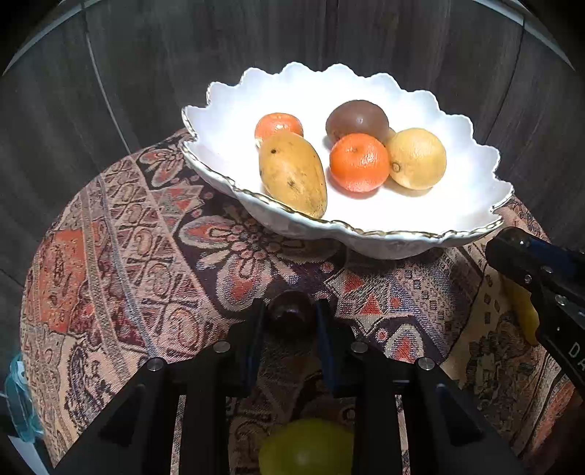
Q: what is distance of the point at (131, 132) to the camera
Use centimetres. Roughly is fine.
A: 26 centimetres
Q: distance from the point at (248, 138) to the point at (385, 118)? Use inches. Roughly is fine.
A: 5 inches
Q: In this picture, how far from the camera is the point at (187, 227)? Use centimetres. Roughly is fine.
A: 16 centimetres
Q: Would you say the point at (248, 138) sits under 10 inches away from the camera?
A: Yes
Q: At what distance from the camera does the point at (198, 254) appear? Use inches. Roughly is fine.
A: 6 inches
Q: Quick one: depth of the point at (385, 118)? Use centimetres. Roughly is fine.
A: 17 centimetres
